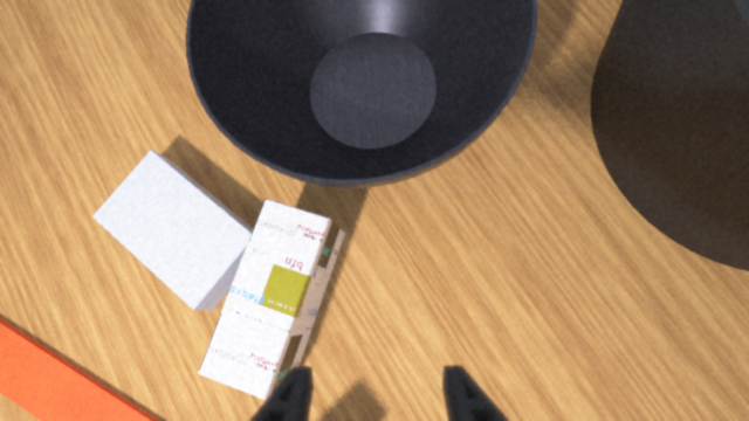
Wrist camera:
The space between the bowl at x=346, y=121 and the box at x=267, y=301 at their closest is 1.7 centimetres.
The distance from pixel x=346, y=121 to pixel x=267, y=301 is 12.8 centimetres.
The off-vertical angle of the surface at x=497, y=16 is 26 degrees.
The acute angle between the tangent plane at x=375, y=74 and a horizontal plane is 0 degrees.
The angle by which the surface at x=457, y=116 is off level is 52 degrees.
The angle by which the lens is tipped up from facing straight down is 14 degrees.
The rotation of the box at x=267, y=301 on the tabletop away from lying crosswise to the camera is 71 degrees.
